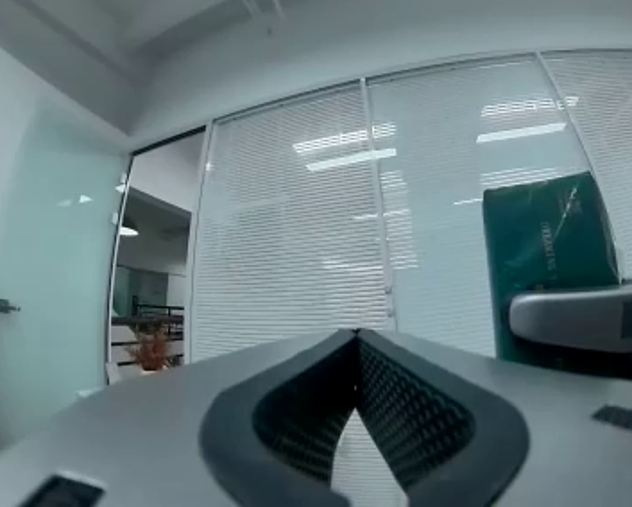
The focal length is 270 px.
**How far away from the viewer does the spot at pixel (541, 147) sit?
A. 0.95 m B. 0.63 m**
A.

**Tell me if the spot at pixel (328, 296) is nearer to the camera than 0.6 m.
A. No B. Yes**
A.

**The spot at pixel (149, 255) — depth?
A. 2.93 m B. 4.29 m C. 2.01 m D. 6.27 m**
B.

